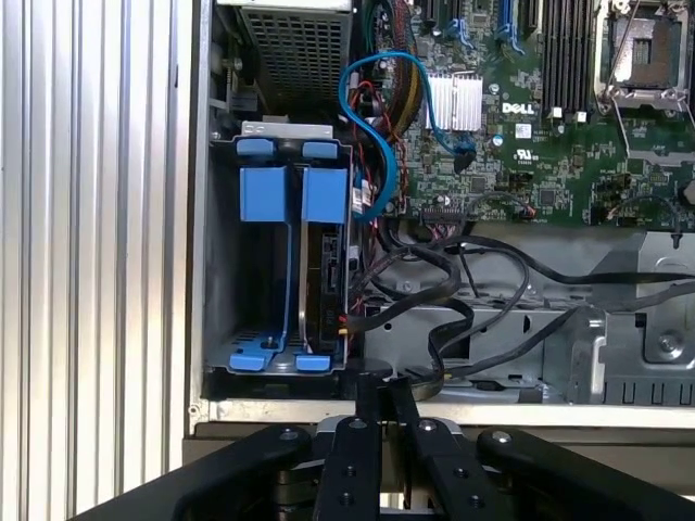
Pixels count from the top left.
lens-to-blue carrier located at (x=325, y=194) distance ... 20.9 cm
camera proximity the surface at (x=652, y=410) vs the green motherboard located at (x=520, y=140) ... the surface at (x=652, y=410)
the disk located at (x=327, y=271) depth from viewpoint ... 21.5 cm
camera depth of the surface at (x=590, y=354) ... 21.8 cm
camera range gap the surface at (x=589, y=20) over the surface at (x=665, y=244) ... 7.1 cm
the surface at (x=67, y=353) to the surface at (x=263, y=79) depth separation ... 9.1 cm
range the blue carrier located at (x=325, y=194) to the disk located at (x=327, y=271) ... 3.8 cm
